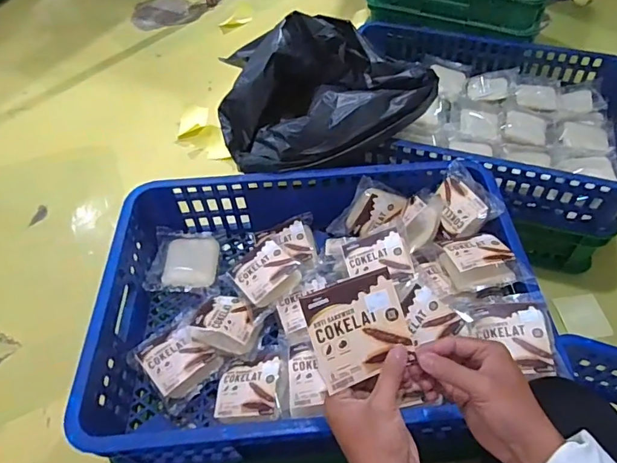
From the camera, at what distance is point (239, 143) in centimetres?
82.7

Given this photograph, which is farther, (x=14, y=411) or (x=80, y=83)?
(x=80, y=83)

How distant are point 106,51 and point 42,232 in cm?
74.5

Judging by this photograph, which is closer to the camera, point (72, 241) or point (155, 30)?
point (72, 241)

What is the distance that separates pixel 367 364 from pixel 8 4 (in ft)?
6.73

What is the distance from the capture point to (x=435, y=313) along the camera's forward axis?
0.60 metres

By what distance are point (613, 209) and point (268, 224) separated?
2.046 feet

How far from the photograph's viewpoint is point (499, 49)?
1000 mm

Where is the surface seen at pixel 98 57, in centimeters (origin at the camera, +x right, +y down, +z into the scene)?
(-68.3, -57.0, 154.5)

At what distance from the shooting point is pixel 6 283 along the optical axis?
103.9cm

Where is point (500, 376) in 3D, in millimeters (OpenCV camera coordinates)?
(173, 129, 413)

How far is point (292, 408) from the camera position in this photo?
0.63m

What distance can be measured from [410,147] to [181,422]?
59.3cm

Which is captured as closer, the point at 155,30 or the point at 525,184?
the point at 525,184

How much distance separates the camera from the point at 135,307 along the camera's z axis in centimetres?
75.4

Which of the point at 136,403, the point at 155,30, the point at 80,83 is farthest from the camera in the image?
the point at 155,30

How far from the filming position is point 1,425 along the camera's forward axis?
2.733 ft

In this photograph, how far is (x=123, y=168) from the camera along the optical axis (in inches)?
48.28

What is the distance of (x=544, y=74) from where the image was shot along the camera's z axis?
3.350ft

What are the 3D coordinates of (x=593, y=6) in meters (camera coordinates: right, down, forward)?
(1.125, -0.889, 1.724)

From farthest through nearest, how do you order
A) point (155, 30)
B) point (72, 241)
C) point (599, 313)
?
point (155, 30)
point (72, 241)
point (599, 313)

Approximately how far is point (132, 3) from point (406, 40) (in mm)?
1170

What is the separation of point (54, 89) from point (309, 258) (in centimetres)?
111.9
